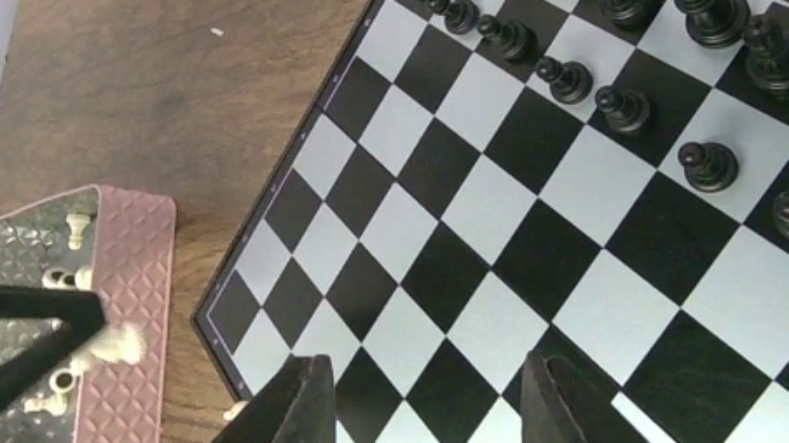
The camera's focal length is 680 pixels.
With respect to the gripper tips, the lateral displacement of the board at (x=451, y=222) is 10 mm to the right.
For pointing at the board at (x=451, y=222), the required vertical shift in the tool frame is down.
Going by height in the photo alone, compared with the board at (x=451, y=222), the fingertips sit lower.
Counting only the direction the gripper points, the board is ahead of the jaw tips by 163 mm.
